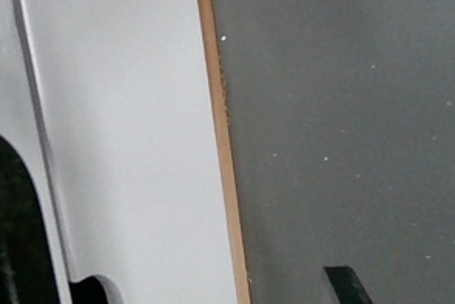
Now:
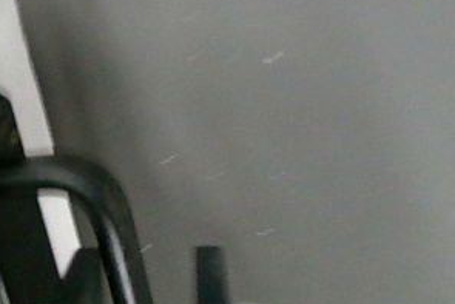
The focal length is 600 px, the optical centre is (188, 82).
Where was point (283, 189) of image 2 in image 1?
out of view
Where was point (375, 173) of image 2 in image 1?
out of view
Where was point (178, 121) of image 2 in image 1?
out of view
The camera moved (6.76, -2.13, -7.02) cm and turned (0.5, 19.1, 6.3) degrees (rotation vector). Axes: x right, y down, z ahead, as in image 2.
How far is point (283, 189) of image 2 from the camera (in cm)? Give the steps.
Same point in image 1: out of view, so can't triangulate
Depth by eye ≈ 31.3 cm
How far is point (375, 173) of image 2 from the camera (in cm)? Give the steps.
Same point in image 1: out of view, so can't triangulate
Depth by eye ≈ 30.1 cm
